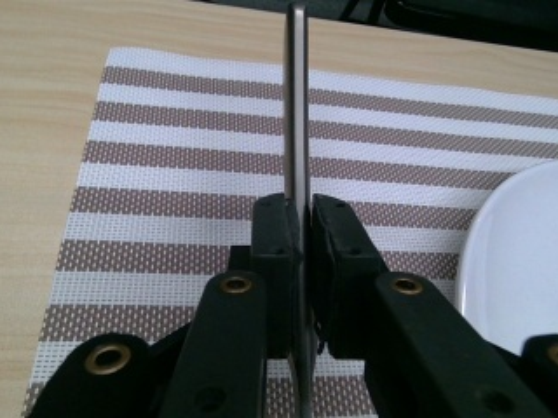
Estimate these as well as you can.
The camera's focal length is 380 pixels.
**From the camera's point of view, which is nearer: pixel (122,326) or pixel (122,169)?**
pixel (122,326)

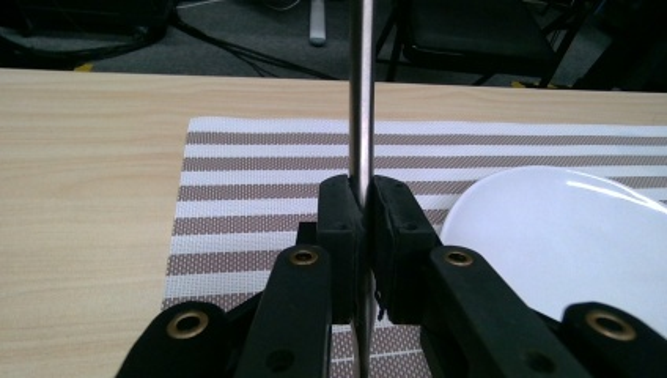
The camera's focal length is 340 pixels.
**From the camera's point of view, which is nearer: the striped placemat at (260,169) or pixel (452,226)?**
pixel (452,226)

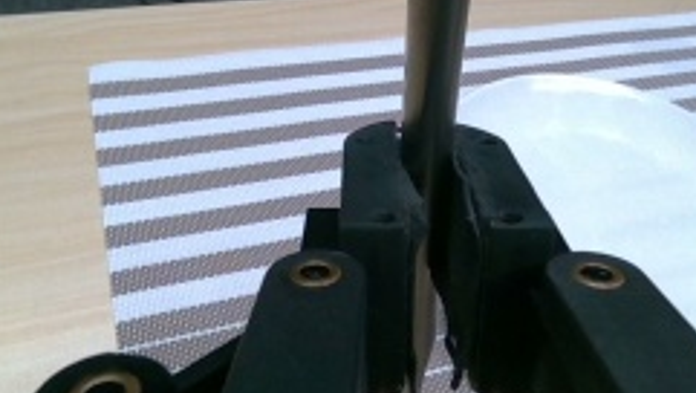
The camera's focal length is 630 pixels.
**From the camera's point of view, which is nearer: pixel (206,385) or the striped mat at (220,134)?**
pixel (206,385)

